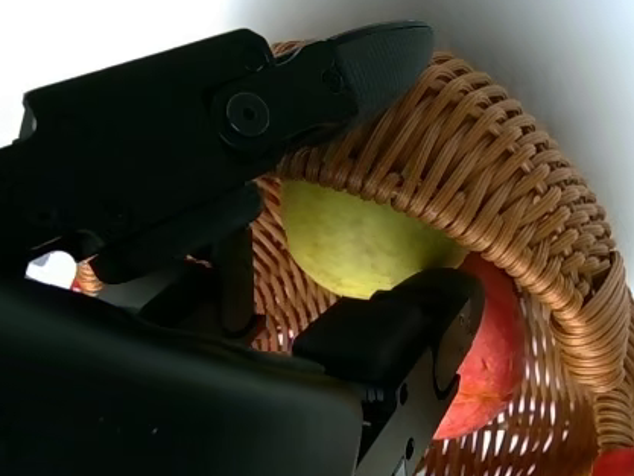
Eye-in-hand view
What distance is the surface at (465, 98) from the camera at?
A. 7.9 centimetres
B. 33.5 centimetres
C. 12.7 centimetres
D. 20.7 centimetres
C
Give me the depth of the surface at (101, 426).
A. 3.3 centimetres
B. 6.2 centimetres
B
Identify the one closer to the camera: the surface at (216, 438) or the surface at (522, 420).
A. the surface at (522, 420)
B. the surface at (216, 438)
B
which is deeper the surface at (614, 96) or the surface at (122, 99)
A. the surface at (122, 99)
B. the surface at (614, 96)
B
